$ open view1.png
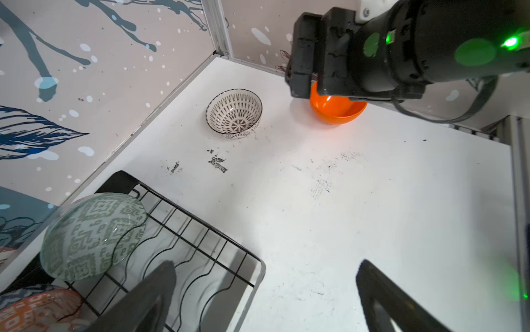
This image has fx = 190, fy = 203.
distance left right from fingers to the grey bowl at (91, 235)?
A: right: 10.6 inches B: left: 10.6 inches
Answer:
B
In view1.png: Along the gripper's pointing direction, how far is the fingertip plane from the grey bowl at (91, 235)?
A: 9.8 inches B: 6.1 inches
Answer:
B
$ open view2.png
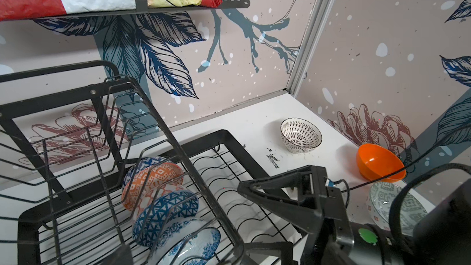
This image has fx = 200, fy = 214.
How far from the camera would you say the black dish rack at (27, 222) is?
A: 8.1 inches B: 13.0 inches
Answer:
B
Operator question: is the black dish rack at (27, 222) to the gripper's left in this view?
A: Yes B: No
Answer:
A
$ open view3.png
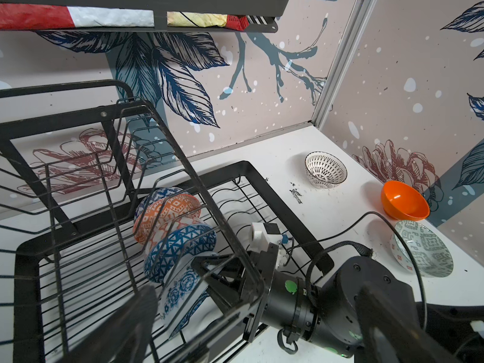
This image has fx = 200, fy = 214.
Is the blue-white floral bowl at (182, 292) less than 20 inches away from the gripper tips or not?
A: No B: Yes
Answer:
B
